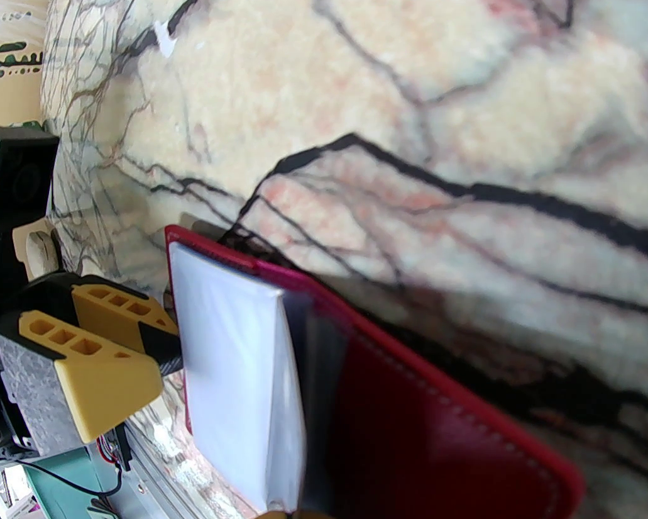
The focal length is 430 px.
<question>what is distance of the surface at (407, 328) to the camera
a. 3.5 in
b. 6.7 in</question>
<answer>a.</answer>
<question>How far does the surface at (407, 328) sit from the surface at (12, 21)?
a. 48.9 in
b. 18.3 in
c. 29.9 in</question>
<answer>c.</answer>
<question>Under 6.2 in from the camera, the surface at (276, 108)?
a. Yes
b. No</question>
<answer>a.</answer>
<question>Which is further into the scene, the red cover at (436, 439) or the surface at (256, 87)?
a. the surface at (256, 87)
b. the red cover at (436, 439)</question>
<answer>a.</answer>
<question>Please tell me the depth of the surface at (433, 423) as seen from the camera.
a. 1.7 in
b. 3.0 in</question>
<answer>b.</answer>
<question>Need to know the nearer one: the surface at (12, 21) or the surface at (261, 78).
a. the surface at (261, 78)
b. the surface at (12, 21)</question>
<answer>a.</answer>
